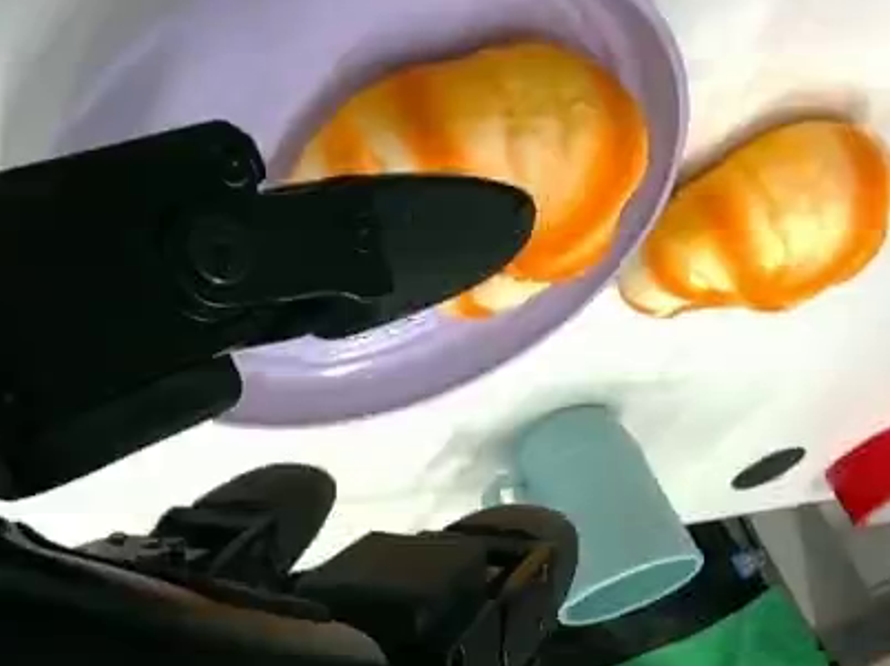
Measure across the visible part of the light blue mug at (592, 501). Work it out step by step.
True size ~ 11.5 cm
Opposite edges: (551, 412), (640, 607)
Size in the image = sqrt((640 - 551)**2 + (607 - 412)**2) = 214 px
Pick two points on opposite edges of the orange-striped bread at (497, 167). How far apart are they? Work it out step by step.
True size ~ 8.4 cm
Opposite edges: (387, 74), (602, 255)
Size in the image = sqrt((602 - 387)**2 + (255 - 74)**2) = 281 px
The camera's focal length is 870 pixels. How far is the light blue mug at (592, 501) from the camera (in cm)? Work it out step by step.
Distance from the camera = focal length * true size / size in the image = 870 * 11.5 / 214 = 46.8 cm
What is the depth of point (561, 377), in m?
0.430
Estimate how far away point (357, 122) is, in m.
0.237
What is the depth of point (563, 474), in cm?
44.2
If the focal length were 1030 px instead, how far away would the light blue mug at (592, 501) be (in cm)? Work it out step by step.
Distance from the camera = focal length * true size / size in the image = 1030 * 11.5 / 214 = 55.4 cm
